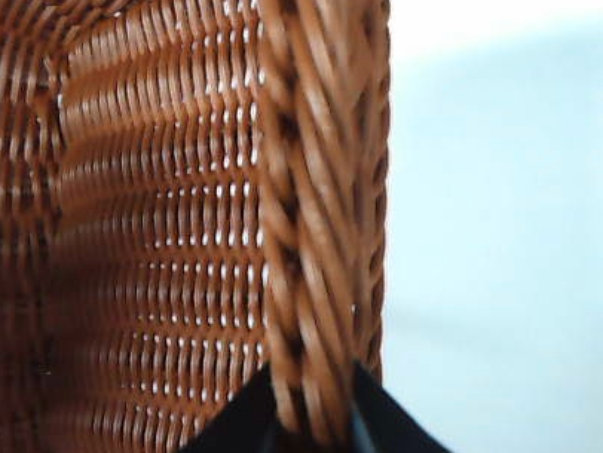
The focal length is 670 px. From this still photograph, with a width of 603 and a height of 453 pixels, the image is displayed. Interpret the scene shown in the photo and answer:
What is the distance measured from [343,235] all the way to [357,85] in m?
0.03

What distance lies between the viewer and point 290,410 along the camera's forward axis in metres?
0.10

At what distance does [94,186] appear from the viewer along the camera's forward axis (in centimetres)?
23.8

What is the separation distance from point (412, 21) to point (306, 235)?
0.37 meters

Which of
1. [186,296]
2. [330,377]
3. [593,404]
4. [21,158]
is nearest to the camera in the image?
[330,377]

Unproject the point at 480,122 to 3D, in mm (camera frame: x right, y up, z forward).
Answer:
(100, 58, 375)

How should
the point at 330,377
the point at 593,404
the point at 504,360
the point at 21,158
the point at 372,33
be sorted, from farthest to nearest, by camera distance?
the point at 504,360, the point at 593,404, the point at 21,158, the point at 372,33, the point at 330,377

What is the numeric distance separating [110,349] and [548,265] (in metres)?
0.21

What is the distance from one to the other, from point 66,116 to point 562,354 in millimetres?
231

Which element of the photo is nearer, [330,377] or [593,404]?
[330,377]

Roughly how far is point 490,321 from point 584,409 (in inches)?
2.28

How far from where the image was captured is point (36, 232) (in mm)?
248

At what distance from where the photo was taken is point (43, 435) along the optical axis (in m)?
0.24

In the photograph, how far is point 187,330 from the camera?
0.663 ft

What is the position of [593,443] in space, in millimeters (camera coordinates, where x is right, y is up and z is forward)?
(121, -90, 276)

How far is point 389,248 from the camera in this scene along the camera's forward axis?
37.0cm

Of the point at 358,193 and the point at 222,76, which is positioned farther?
the point at 222,76

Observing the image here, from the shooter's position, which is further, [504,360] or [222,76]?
[504,360]

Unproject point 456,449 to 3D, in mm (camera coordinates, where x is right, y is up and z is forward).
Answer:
(72, -103, 307)

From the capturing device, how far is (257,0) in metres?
0.20

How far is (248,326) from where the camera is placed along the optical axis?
0.19 m

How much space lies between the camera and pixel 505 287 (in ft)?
1.07
